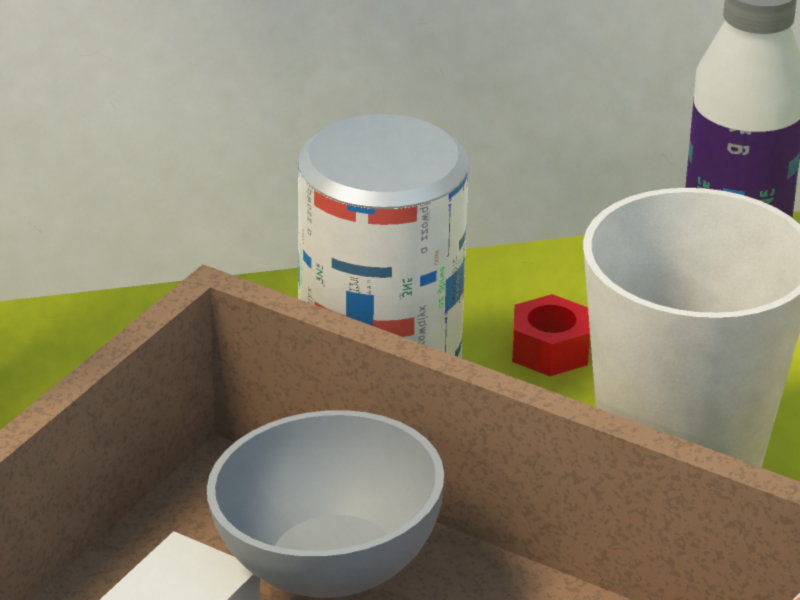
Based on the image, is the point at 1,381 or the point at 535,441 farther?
the point at 1,381

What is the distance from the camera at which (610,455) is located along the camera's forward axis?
95.6 cm

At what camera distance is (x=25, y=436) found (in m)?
0.94

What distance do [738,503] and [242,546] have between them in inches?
6.93

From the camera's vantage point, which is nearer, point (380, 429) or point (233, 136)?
point (380, 429)

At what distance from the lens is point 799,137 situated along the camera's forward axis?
3.717 feet

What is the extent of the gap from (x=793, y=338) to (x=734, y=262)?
56mm

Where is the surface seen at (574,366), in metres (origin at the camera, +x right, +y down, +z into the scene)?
(0.073, 0.028, 1.110)

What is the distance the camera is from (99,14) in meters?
1.41

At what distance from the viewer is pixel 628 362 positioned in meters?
0.98

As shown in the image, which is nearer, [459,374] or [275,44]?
[459,374]

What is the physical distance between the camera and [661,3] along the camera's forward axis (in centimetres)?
148.2

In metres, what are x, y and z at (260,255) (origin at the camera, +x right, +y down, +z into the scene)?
(-0.080, -0.026, 1.516)

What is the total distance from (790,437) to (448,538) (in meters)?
0.16

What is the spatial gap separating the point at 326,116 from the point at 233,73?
0.06 m

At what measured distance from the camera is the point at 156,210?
148.3 centimetres

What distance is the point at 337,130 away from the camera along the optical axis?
1.03 metres
